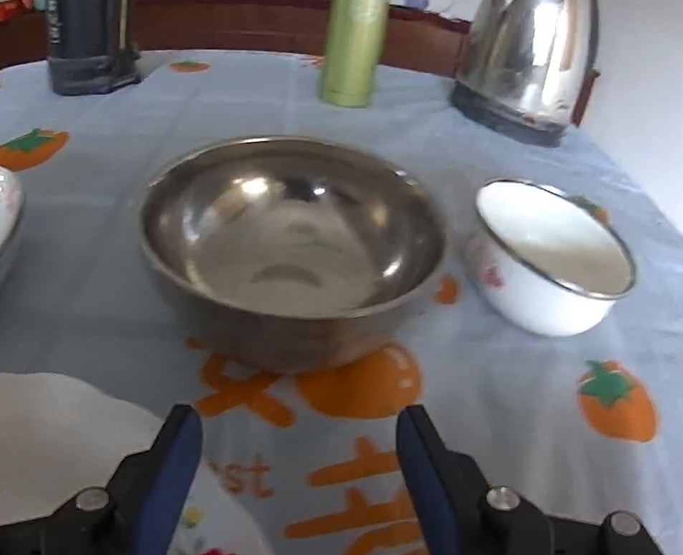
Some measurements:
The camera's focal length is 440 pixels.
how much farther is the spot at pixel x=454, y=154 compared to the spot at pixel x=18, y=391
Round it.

27 centimeters

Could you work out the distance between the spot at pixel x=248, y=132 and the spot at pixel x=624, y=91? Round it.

220 centimeters

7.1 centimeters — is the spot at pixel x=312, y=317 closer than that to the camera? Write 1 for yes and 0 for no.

0

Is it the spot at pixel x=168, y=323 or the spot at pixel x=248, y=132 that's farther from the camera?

the spot at pixel x=248, y=132

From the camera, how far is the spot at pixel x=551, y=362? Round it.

21 centimeters

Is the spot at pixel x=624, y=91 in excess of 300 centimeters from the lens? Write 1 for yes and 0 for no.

0

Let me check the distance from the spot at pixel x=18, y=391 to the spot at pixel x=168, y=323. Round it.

8 centimeters

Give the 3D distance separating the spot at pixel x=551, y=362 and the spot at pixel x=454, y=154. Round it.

24 centimeters

